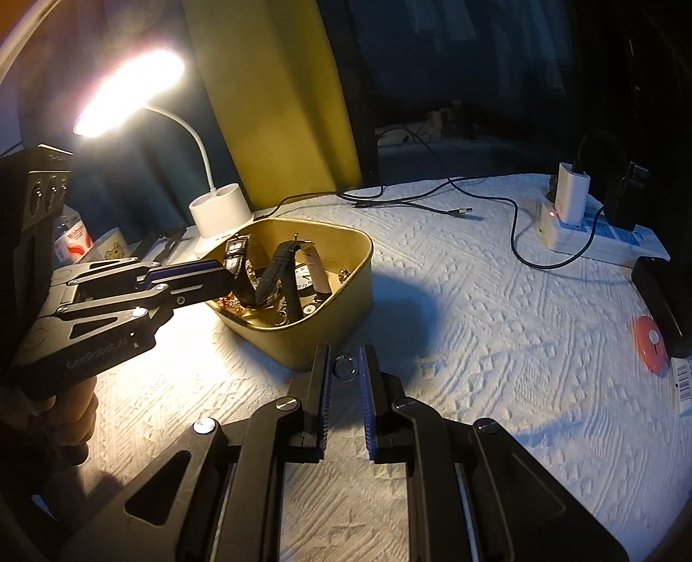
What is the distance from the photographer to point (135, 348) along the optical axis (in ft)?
0.287

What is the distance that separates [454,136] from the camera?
0.353 metres

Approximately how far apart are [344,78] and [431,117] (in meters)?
0.145

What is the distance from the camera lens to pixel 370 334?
0.197 meters

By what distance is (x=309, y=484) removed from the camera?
0.120 m

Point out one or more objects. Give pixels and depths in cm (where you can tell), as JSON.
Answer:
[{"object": "tub", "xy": [298, 341], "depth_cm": 15.5}, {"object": "white charger", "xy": [570, 207]}, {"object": "plastic water bottle", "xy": [76, 238]}]

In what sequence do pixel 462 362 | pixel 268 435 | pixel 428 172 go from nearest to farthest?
pixel 268 435 → pixel 462 362 → pixel 428 172

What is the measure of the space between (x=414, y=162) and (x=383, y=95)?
12.4 cm

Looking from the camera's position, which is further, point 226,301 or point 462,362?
point 226,301

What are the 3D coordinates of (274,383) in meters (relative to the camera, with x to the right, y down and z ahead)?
(-0.051, 0.071, 0.180)

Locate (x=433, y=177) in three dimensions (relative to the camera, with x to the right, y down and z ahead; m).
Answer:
(0.148, -0.184, 0.404)

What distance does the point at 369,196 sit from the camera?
1.307 ft

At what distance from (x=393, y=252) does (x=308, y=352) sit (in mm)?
150

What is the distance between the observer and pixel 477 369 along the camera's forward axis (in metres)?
0.153

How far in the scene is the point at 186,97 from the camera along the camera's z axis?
31.0 cm

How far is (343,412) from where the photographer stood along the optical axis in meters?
0.154

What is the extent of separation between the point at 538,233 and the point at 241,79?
44.7cm

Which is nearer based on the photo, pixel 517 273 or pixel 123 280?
pixel 123 280
